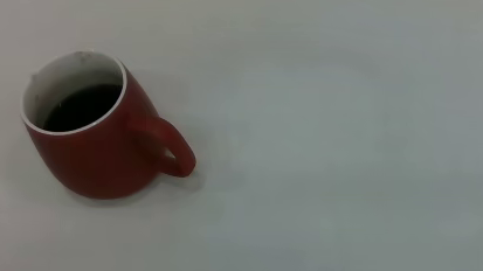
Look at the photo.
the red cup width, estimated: 4 inches
